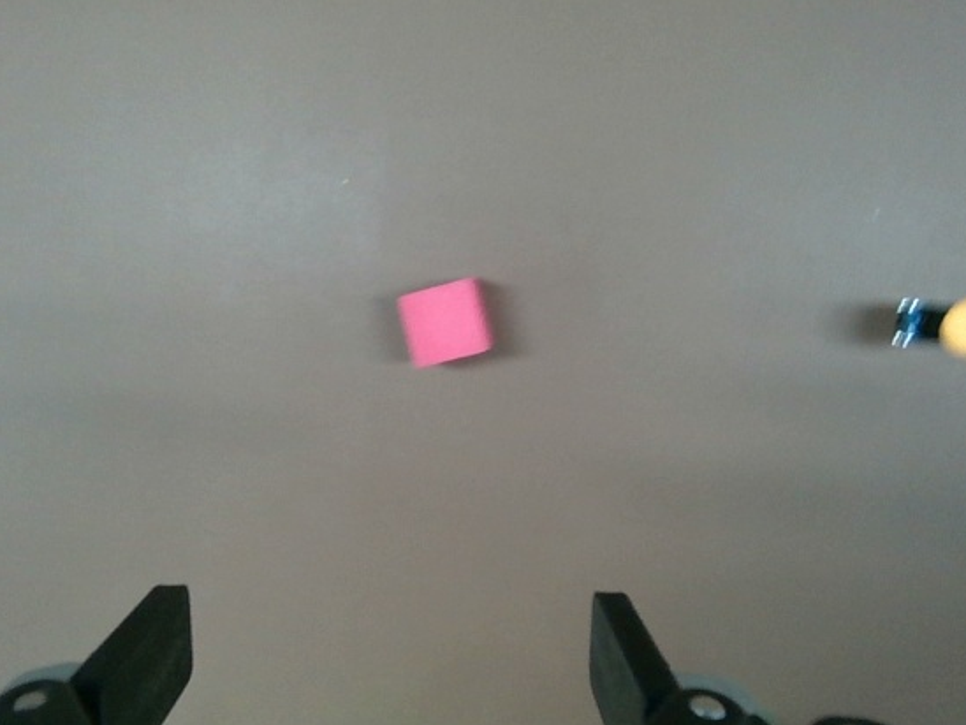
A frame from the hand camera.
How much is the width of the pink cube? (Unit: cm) Approx. 6.4 cm
